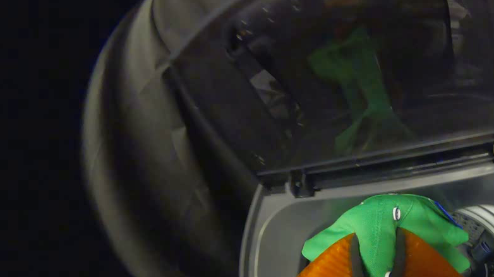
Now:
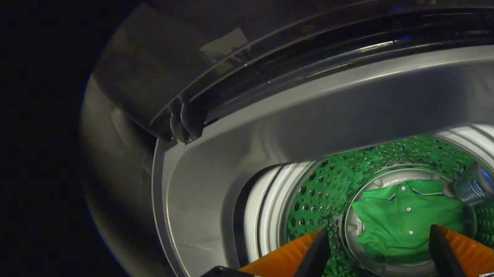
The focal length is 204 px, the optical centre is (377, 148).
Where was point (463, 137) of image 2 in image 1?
[475, 214]
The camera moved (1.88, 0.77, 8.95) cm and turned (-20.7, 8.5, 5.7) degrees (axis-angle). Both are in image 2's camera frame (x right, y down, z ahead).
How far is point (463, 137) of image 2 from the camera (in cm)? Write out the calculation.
Same point in image 1: (475, 214)
Lens distortion: too large to triangulate
Depth by eye ≈ 15.1 cm
